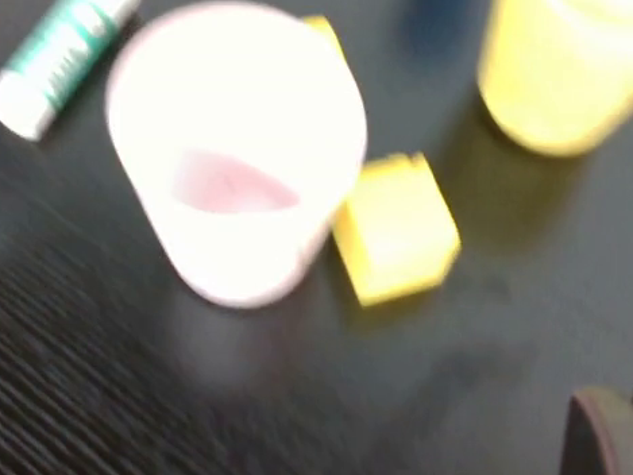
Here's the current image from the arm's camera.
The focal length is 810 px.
From the camera's viewpoint, the farther of pixel (585, 224) and pixel (378, 462) is pixel (585, 224).
The pink cup near (234, 163) appears at a camera distance of thirty-four centimetres.
From the lens, pixel (161, 401) is about thirty-one centimetres away.
Looking at pixel (440, 104) and pixel (284, 424), the one further back is pixel (440, 104).
